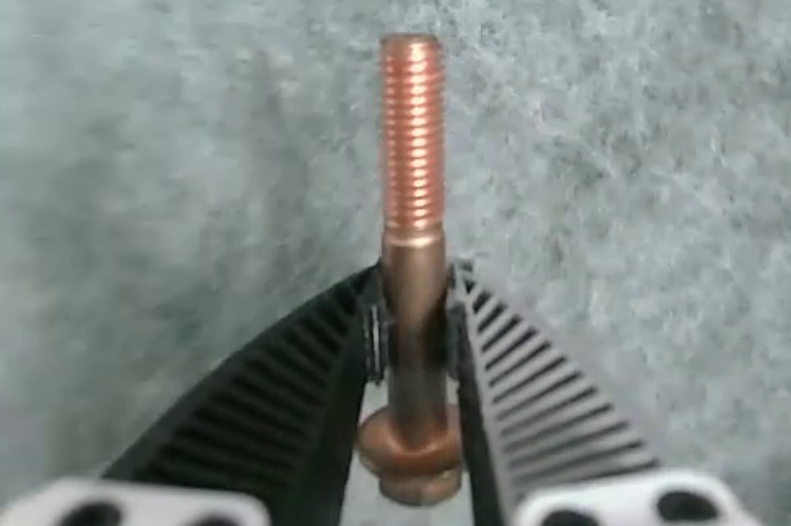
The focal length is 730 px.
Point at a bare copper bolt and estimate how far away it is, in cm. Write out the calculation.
Pixel: (410, 153)
Endpoints: (409, 34), (409, 504)
Size in the image = 504 - 34 = 470 px
Actual size: about 7.9 cm
Distance = focal length * actual size / size in the image = 730 * 7.9 / 470 = 12.3 cm
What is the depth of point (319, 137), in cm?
18.2
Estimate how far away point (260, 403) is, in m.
0.095
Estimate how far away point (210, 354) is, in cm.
20.9
